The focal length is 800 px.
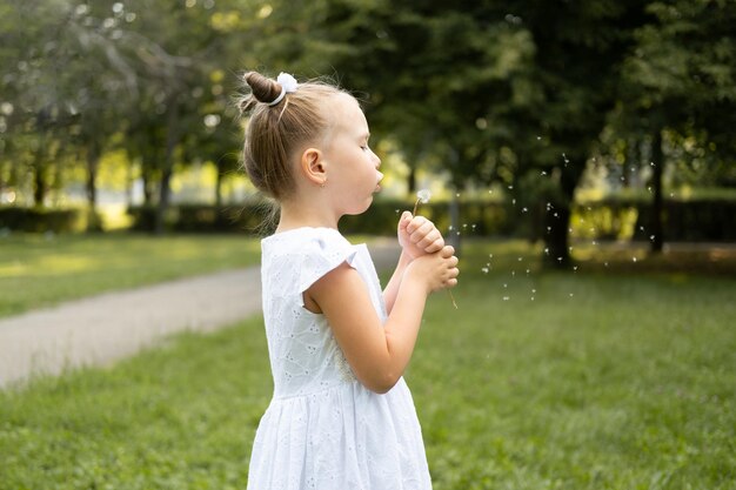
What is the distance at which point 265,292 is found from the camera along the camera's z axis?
6.45 feet

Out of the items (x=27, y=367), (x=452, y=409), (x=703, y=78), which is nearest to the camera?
(x=452, y=409)

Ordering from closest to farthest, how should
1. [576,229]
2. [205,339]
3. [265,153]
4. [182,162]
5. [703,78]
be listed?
1. [265,153]
2. [205,339]
3. [703,78]
4. [576,229]
5. [182,162]

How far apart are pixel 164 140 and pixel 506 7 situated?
20.7 m

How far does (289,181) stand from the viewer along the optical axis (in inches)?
74.9

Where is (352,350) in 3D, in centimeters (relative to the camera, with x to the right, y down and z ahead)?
(-4, 24, 179)

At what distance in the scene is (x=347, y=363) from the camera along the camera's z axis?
1.88m

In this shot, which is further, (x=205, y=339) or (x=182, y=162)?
(x=182, y=162)

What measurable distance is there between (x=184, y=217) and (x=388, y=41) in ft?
65.2

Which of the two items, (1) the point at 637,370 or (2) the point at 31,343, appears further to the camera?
(2) the point at 31,343

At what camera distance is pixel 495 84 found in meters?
10.9

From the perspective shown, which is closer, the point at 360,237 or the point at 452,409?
the point at 452,409

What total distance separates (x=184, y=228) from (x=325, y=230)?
2851 centimetres

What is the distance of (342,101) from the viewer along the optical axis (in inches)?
75.7

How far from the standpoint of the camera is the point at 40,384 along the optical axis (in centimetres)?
545

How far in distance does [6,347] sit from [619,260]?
1146cm

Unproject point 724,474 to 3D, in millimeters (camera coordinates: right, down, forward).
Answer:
(1676, 1077, 3766)

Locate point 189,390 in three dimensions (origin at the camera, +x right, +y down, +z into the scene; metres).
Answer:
(-1.24, 1.02, 5.59)

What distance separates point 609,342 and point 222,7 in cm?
1504

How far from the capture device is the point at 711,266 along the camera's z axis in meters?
14.2

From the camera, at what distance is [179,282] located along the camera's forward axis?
1269 cm

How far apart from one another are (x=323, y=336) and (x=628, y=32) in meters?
9.99

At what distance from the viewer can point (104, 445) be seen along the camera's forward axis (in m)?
4.38
